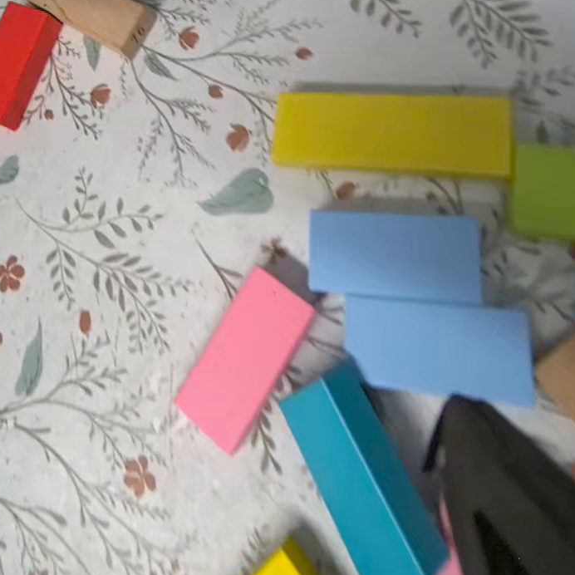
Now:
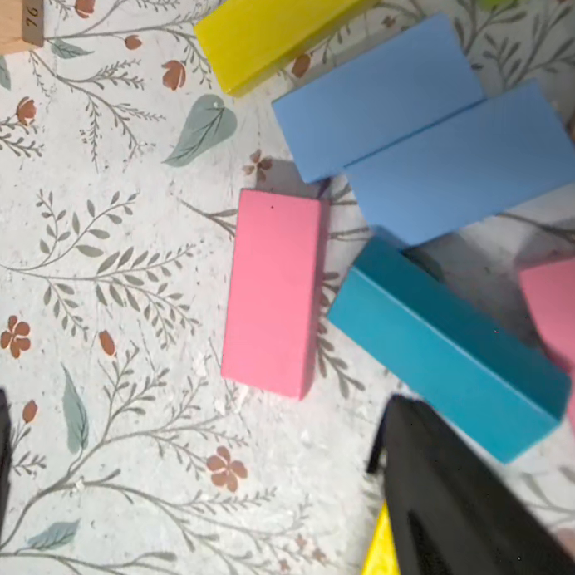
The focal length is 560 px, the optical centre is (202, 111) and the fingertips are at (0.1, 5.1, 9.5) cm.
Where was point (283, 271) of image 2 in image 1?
[259, 346]
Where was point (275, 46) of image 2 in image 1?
[333, 166]
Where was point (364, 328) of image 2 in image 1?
[305, 427]
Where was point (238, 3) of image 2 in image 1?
[316, 111]
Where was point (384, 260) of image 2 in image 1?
[346, 384]
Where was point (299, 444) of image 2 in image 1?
[208, 488]
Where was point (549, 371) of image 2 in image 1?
[435, 538]
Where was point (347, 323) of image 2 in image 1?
[294, 416]
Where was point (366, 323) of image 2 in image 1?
[310, 425]
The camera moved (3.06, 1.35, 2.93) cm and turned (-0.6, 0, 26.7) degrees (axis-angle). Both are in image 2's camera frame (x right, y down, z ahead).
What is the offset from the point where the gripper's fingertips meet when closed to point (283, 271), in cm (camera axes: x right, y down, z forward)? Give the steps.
Match in image 1: (259, 346)
Lens distortion: small, but non-square pixels can throw off triangulation
Estimated depth ≈ 18.5 cm
Right of the camera ≈ 2.7 cm
Down from the camera ≈ 4.9 cm
From the fingertips = (right, down, depth) - fingertips = (2.7, 4.9, 18.5) - (0.1, 5.1, 9.5) = (2.6, -0.2, 9.0) cm
Between the fingers? no
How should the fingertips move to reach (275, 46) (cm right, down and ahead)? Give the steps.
Match in image 1: (333, 166)
Lens distortion: small
Corrected for the turn = (333, 166) rotated by (0.6, 0, -26.7) degrees = (342, 96)
Parallax in x = 342 - 275 = 67 px
Pixels from centre = 342 - 202 = 140 px
Depth = (focal length * move right - pixels from centre * move ahead) / parallax = (560 * 3.06 - 140 * 2.93) / 67 = (1713.6 - 410.2) / 67 = 1303.4 / 67 = 19.5 cm
Right of the camera ≈ 2.5 cm
Down from the camera ≈ -2.1 cm
From the fingertips = (right, down, depth) - fingertips = (2.5, -2.1, 19.5) - (0.1, 5.1, 9.5) = (2.4, -7.2, 10.0) cm
Between the fingers? no
